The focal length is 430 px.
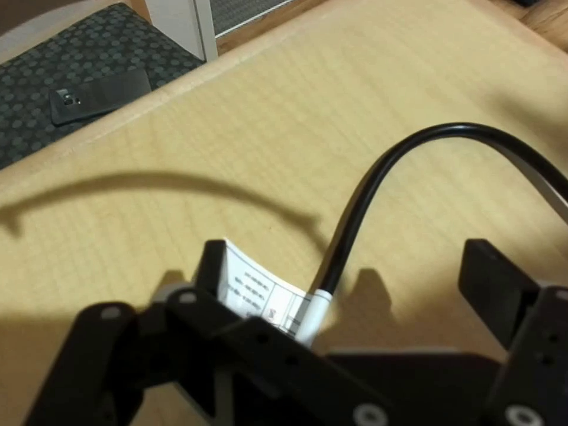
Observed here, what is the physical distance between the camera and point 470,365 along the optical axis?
0.095 m

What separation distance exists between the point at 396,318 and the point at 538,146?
137 mm

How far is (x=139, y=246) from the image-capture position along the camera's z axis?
0.733 feet

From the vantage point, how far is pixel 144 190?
0.239 metres

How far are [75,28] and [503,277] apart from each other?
2.575 feet

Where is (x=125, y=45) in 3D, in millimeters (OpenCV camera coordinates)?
(-258, -271, 694)

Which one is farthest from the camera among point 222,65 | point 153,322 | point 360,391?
point 222,65

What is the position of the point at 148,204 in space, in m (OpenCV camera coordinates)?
(-0.075, -0.005, 0.235)

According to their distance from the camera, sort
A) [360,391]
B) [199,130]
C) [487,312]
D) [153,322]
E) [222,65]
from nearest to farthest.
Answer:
[360,391], [153,322], [487,312], [199,130], [222,65]

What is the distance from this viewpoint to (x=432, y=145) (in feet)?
0.841

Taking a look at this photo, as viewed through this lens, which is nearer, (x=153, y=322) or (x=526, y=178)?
(x=153, y=322)

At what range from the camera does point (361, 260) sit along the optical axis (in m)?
0.223

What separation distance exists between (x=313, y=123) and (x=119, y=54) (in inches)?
21.37

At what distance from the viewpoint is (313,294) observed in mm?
214

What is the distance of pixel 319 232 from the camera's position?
0.229 metres

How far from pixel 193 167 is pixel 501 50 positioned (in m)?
0.215

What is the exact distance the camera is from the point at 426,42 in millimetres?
295

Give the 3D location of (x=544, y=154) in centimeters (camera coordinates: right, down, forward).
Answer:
(14.9, -3.3, 25.5)

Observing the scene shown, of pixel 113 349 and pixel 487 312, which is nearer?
pixel 113 349

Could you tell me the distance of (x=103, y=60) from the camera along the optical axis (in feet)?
2.215

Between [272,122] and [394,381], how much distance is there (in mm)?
197

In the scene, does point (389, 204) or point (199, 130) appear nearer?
point (389, 204)

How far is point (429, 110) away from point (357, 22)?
87mm
